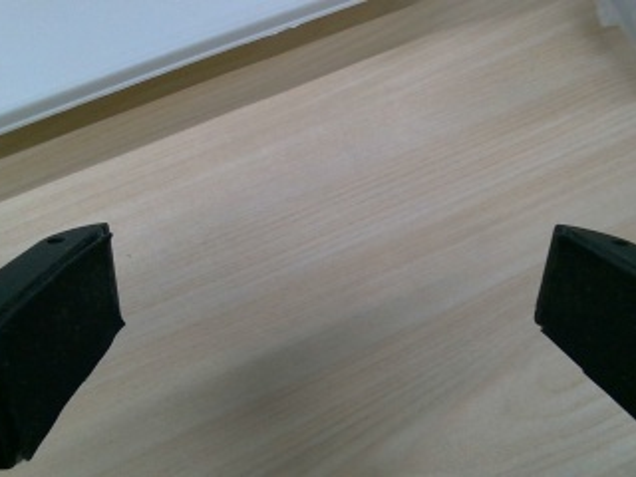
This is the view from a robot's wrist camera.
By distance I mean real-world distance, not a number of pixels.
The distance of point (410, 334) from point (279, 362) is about 2 inches.
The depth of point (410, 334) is 6 inches.
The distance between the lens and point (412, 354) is 6 inches.
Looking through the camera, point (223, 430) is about 5 inches away.
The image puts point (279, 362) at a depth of 5 inches.
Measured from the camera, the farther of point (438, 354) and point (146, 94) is point (146, 94).
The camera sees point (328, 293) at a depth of 6 inches.
